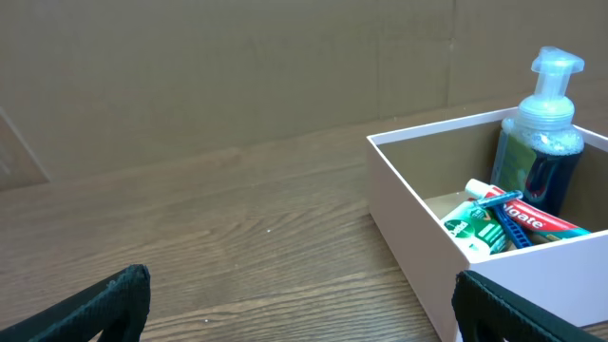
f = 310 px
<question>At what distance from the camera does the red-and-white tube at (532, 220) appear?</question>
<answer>~11.2 inches</answer>
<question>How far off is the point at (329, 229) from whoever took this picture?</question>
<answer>~14.4 inches</answer>
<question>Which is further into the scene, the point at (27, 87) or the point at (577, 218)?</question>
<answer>The point at (27, 87)</answer>
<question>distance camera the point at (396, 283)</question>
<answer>~11.3 inches</answer>
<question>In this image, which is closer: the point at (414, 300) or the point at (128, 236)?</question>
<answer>The point at (414, 300)</answer>
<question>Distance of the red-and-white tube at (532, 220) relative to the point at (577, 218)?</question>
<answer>~2.5 inches</answer>
